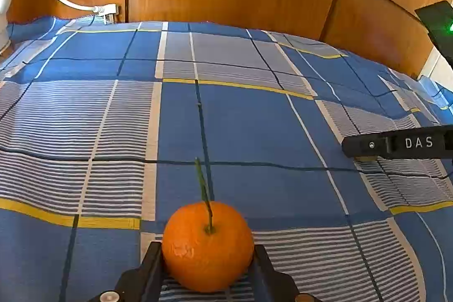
Is the orange at [206, 260] to the left or right of the blue checked cloth at [91, 129] in the image?
(A) left
(B) right
B
Based on the image, is the orange at [206, 260] more than 0.016 m across?
(A) Yes
(B) No
A
The blue checked cloth at [91, 129] remains still. In the picture, must the orange at [206, 260] travel down or up to get to it?
(A) down
(B) up
B
Destination is the orange at [206, 260]. Moving the blue checked cloth at [91, 129] there: closer to the camera or farther from the camera?
(A) closer
(B) farther
A
